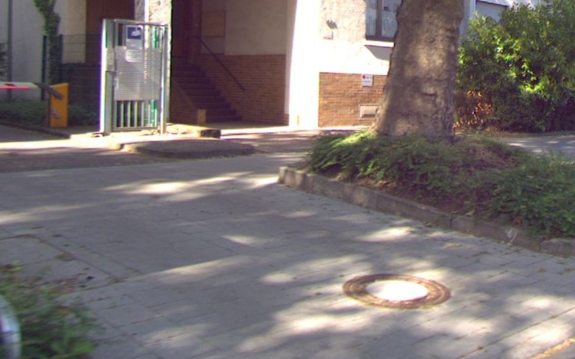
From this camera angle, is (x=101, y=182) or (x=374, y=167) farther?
(x=101, y=182)

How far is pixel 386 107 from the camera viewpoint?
27.7ft

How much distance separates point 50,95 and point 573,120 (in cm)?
1375

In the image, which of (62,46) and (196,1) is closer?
(62,46)

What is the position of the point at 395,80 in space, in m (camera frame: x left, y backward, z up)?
(-1.30, -8.33, 1.14)

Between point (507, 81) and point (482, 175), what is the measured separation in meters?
11.1

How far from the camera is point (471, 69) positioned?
18.5 m

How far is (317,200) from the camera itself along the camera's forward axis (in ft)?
26.6

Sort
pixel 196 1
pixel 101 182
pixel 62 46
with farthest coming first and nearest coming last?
pixel 196 1, pixel 62 46, pixel 101 182

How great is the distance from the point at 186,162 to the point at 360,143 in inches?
137

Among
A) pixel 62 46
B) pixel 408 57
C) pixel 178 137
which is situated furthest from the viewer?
pixel 62 46

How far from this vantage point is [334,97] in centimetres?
1821

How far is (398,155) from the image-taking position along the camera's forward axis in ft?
25.0

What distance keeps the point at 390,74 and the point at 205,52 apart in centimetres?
1452

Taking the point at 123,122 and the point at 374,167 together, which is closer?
the point at 374,167

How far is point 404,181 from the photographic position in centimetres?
786

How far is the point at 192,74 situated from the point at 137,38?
778 cm

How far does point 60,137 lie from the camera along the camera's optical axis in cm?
1419

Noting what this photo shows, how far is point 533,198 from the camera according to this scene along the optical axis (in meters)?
6.55

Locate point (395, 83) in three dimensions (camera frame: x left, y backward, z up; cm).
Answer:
(-130, -833, 111)

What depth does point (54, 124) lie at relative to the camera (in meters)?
15.7

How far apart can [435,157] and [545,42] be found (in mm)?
11909

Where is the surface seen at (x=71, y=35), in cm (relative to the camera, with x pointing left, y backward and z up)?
(554, -1892, 365)
